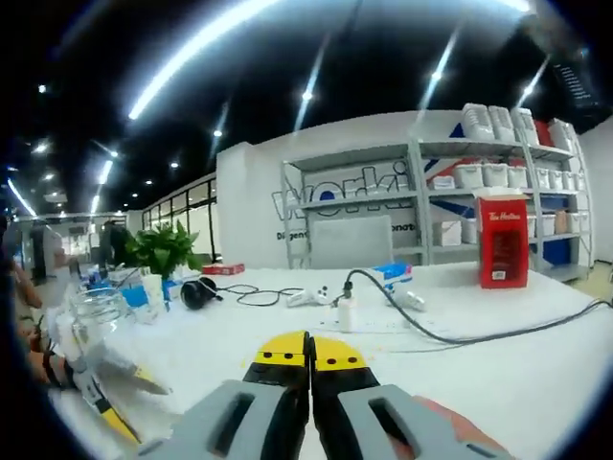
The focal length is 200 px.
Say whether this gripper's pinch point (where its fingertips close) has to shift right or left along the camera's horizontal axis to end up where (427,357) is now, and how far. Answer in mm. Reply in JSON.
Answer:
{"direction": "right", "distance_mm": 154}

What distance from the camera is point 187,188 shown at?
4333 mm

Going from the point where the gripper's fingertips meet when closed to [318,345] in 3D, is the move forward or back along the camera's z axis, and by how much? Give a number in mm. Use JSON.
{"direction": "back", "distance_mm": 37}

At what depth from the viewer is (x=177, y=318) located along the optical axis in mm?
429

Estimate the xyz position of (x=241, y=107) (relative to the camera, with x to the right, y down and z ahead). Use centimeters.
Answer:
(-101.6, -175.3, 225.0)

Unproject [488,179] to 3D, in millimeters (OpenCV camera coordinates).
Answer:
(1686, -557, 1419)

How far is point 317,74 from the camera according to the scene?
1800 mm

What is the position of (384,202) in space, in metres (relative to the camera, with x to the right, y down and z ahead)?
(0.824, -0.406, 2.353)

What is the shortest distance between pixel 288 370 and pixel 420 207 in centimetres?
191.6

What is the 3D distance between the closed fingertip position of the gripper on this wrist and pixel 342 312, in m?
0.26

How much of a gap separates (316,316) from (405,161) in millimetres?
2387

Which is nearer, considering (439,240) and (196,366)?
(196,366)

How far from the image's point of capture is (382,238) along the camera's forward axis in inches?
39.26

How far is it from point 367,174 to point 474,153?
1.46 metres

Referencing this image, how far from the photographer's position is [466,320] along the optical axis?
0.976 feet

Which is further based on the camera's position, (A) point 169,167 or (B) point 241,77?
(A) point 169,167

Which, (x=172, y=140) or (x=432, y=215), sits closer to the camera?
(x=432, y=215)

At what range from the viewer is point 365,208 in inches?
96.56

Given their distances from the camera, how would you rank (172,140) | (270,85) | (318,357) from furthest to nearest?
(172,140), (270,85), (318,357)

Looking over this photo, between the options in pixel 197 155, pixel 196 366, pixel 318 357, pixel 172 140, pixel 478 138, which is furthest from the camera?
pixel 197 155

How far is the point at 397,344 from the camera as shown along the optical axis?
28.8cm

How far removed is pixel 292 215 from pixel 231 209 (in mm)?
1065

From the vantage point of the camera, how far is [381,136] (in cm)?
236.8

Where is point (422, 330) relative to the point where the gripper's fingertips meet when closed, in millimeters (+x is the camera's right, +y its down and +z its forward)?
(150, 87, 128)

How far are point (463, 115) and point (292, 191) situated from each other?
248.3cm

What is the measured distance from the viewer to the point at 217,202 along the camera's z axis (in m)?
3.17

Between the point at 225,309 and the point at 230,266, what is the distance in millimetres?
585
